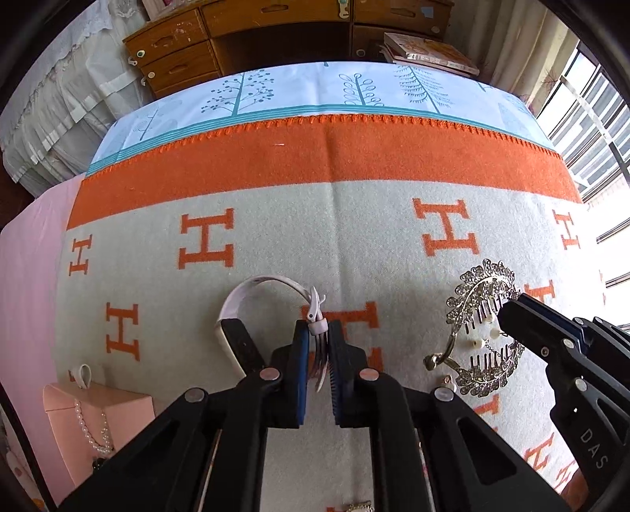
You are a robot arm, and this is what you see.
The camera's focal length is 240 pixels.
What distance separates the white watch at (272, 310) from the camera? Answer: About 0.144 meters.
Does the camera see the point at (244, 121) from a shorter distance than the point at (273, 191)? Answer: No.
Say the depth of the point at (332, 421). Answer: About 0.124 meters.
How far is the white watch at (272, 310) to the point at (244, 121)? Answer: About 0.175 meters.
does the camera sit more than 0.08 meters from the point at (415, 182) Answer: Yes.
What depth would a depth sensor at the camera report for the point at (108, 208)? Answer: About 0.178 meters.
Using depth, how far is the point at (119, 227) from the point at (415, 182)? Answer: About 0.259 meters.
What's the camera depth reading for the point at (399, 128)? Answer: About 0.178 meters.
